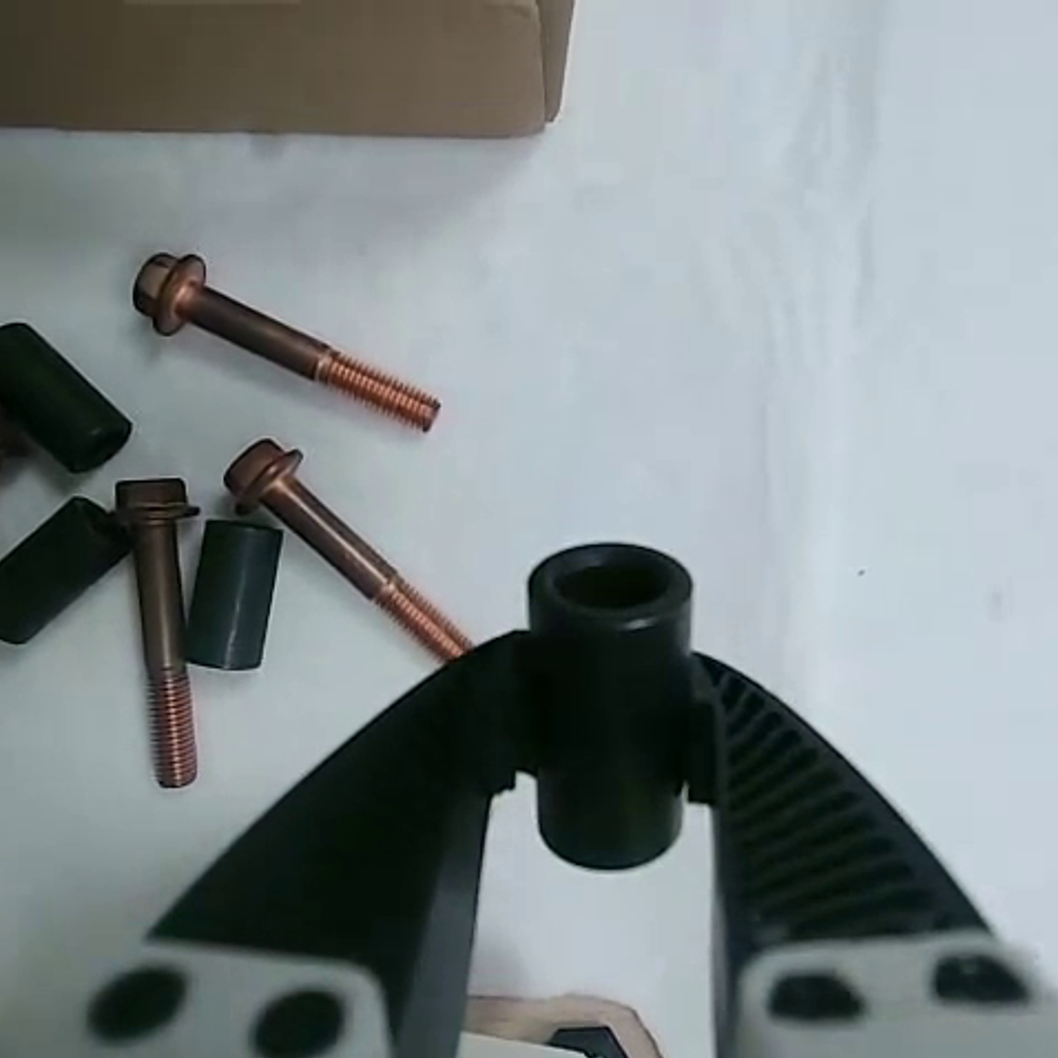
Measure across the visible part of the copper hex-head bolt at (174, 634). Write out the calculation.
Physical size ≈ 7.1 cm
Opposite edges: (152, 481), (195, 774)
Apparent size = √((195 − 152)² + (774 − 481)²) = 296 px
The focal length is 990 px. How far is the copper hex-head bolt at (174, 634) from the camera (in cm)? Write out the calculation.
Depth = focal length × physical size ÷ apparent size = 990 × 7.1 ÷ 296 = 23.7 cm
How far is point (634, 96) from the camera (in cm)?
25.2
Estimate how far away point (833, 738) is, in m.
0.253
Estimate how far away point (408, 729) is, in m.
0.116
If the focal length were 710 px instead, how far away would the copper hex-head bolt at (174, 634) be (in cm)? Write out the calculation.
Depth = focal length × physical size ÷ apparent size = 710 × 7.1 ÷ 296 = 17.0 cm
